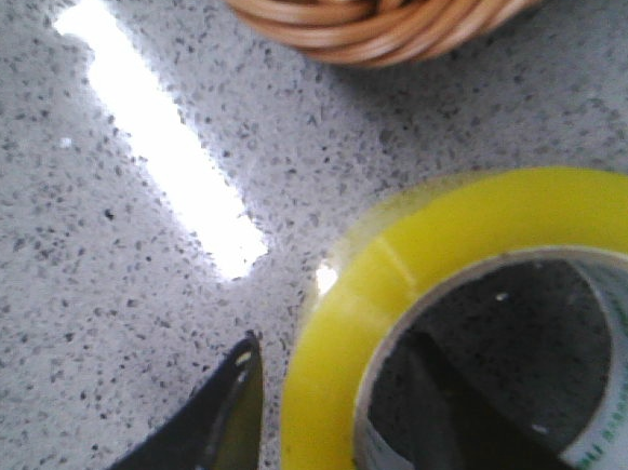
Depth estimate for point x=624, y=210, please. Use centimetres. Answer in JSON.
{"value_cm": 9.9}
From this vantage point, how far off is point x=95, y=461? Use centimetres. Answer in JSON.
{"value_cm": 16.0}
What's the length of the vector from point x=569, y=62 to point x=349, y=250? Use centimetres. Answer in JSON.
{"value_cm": 8.4}
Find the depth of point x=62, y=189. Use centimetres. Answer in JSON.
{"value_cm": 15.1}
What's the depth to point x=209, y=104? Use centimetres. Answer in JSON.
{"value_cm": 14.7}
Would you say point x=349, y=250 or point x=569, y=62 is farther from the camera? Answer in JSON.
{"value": "point x=569, y=62"}
